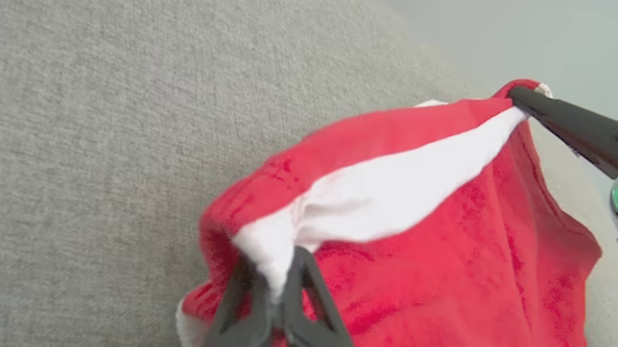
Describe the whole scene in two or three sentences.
A red piece of fabric with a white band rests on a grey woven-looking surface. Dark gripper fingers at the bottom hold one part of it, and another dark tool at the right pinches its upper corner. A bit of something green shows at the right edge.
Hey, which is nearer the camera, the spot at pixel x=392, y=298 or the spot at pixel x=80, y=285? Tell me briefly.
Going with the spot at pixel x=80, y=285.
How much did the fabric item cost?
Can't tell from the photo.
The garment near x=439, y=321 — depth? Report lengths in cm. Answer in a sentence.
That's 18.3 cm.
How far back from the lens is the spot at pixel x=177, y=204? Report lengths in cm. Tell me briefly.
Around 14.7 cm.
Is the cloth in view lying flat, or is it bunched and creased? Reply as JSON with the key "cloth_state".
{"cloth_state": "bunched and creased"}
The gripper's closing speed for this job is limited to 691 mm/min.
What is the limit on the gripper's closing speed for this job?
The gripper's closing speed is limited to 691 mm/min.
